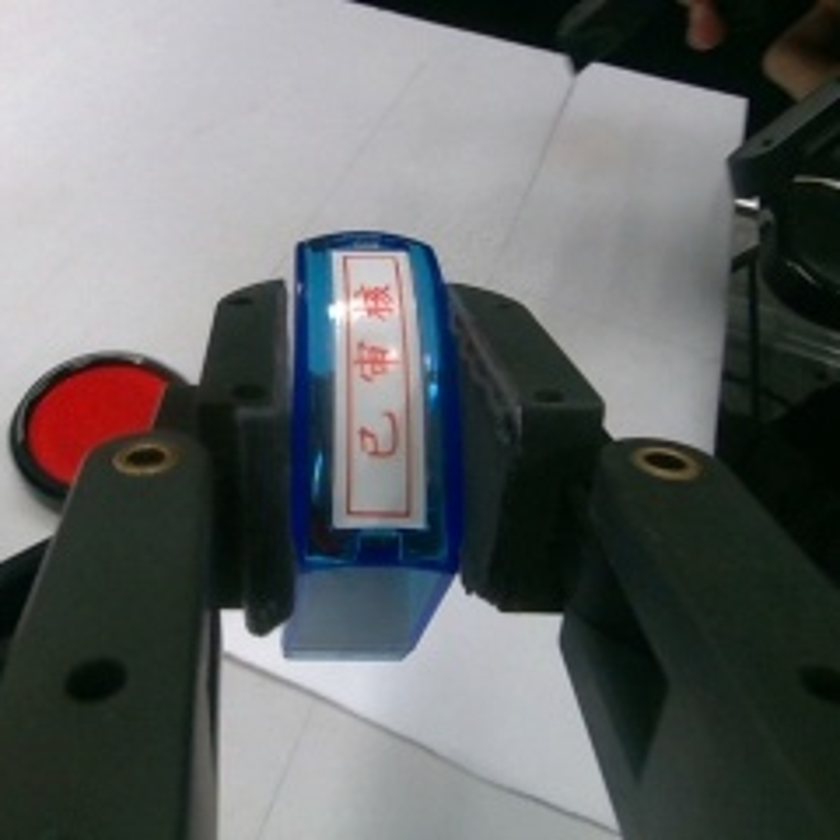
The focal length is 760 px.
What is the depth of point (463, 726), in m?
0.228
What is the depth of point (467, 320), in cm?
10.6
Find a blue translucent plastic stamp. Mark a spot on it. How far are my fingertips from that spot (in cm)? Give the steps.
Where the fingertips would meet: pixel (345, 387), depth ≈ 10.8 cm
Blue translucent plastic stamp: pixel (376, 411), depth ≈ 10.1 cm
Forward = object depth - fingertip depth = 10.1 - 10.8 = -0.7 cm
Right of the fingertips ≈ 0.4 cm
Down from the fingertips ≈ 0.3 cm
Distance = √(forward² + right² + down²) = √((-0.7)² + 0.4² + 0.3²) = 0.9 cm
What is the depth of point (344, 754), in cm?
22.1
